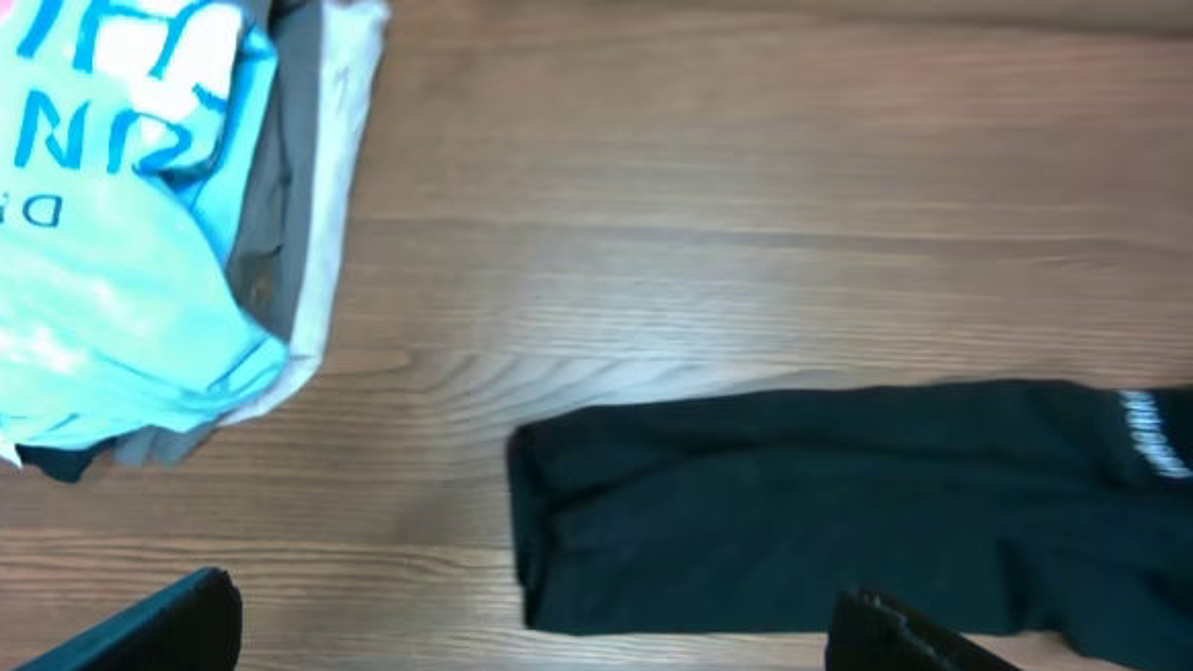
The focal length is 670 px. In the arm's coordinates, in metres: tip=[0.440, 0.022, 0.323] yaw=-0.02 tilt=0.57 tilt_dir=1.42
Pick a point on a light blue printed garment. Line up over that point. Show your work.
Light blue printed garment: at (72, 109)
Where the gripper would land: (495, 478)
Offset right in the picture ≈ -0.172 m
Offset up in the picture ≈ 0.153 m
Picture right, in the arm's axes = (cos(yaw), sin(yaw)) = (cos(-0.02), sin(-0.02)) = (1.000, -0.020)
Picture up, in the arm's axes = (-sin(yaw), cos(yaw)) = (0.020, 1.000)
Move = offset right × picture right + offset up × picture up = -0.172 × (1.000, -0.020) + 0.153 × (0.020, 1.000) = (-0.169, 0.156) m
Goal = tip + move = (0.440, 0.022) + (-0.169, 0.156) = (0.271, 0.178) m
Distance to move = √((-0.169)² + 0.156²) = 0.230 m
Lined up before moving (within 0.02 m)? 0.230 ≥ 0.02, so no
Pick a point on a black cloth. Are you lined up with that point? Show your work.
Black cloth: at (976, 499)
Where the gripper would land: (495, 478)
Offset right in the picture ≈ 0.309 m
Offset up in the picture ≈ -0.012 m
Picture right, in the arm's axes = (cos(yaw), sin(yaw)) = (cos(-0.02), sin(-0.02)) = (1.000, -0.020)
Picture up, in the arm's axes = (-sin(yaw), cos(yaw)) = (0.020, 1.000)
Move = offset right × picture right + offset up × picture up = 0.309 × (1.000, -0.020) + (-0.012) × (0.020, 1.000) = (0.309, -0.018) m
Goal = tip + move = (0.440, 0.022) + (0.309, -0.018) = (0.749, 0.004) m
Distance to move = √(0.309² + (-0.018)²) = 0.310 m
Lined up (within 0.02 m)? 0.310 ≥ 0.02, so no
